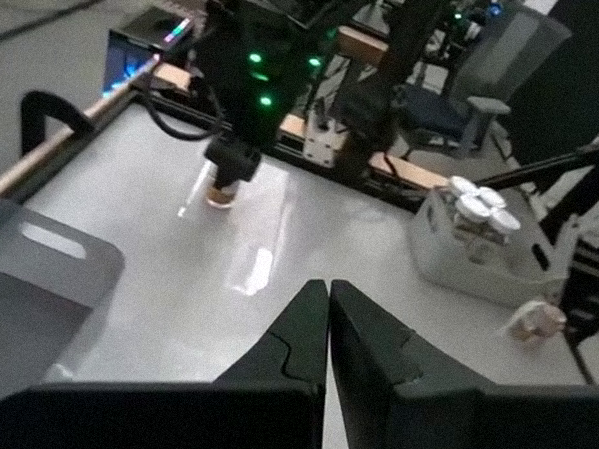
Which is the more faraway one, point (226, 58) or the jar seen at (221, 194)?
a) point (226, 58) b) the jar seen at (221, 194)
b

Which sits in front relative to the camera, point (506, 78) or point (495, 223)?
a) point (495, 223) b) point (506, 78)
a

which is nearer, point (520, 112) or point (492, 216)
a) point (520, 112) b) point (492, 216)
b

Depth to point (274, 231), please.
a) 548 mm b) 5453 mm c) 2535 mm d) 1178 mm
a

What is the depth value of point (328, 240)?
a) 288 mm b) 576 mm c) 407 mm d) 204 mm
b

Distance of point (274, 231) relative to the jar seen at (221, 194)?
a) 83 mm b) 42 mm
a

